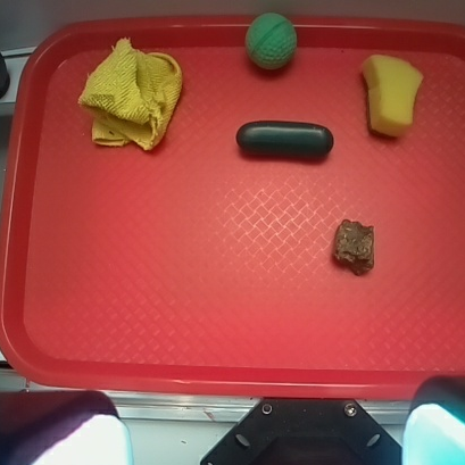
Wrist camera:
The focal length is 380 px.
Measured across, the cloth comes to 0.066 m.
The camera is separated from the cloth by 0.271 m.
